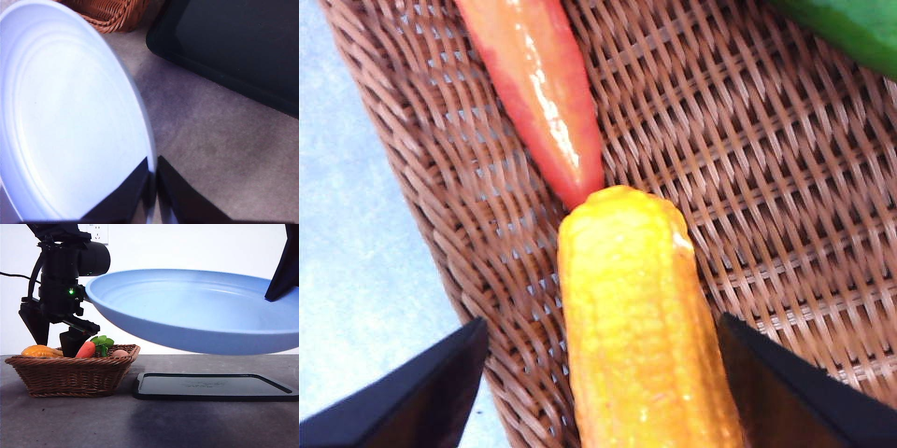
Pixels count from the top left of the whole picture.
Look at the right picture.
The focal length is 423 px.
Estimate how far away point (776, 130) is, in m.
0.143
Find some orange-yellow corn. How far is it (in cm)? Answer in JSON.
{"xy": [640, 337], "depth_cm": 11.3}
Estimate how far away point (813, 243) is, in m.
0.143
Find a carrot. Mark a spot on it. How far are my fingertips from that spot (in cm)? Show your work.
Where the fingertips would meet: at (608, 326), depth: about 12.3 cm
Carrot: at (543, 93), depth: about 13.5 cm
Forward = object depth - fingertip depth = 13.5 - 12.3 = 1.2 cm
Right of the fingertips: about -2.1 cm
Down from the fingertips: about -7.1 cm
Total distance = sqrt(forward^2 + right^2 + down^2) = sqrt(1.2^2 + (-2.1)^2 + (-7.1)^2) = 7.5 cm
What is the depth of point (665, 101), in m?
0.154
